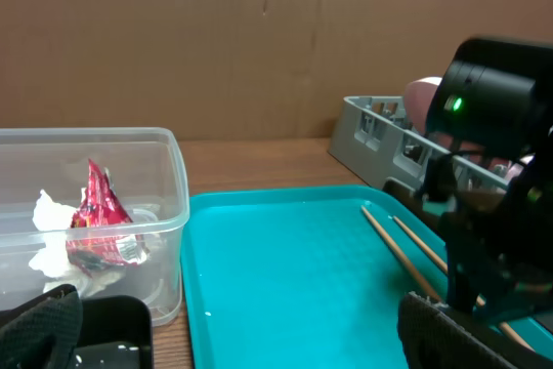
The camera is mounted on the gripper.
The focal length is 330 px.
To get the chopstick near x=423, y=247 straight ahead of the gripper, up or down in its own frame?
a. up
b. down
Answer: b. down
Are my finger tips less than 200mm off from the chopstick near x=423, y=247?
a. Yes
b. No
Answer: b. No
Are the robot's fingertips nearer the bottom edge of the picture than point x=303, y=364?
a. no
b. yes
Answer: a. no
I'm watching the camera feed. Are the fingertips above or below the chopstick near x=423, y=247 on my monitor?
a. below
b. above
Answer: a. below
